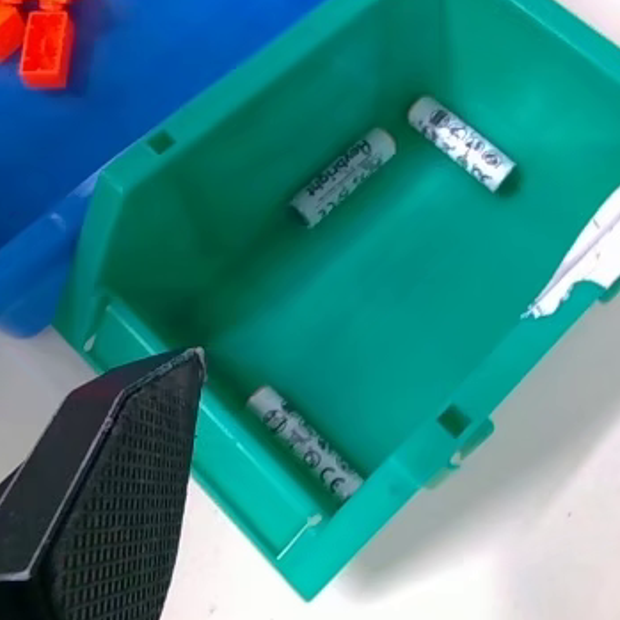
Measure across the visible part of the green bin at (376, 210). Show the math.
True size ~ 11.8 cm
Endpoints: (243, 64), (526, 375)
Size in the image = sqrt((526 - 243)**2 + (375 - 64)**2) = 420 px
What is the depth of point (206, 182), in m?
0.21
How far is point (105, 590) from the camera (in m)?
0.07
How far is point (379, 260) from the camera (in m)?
0.26
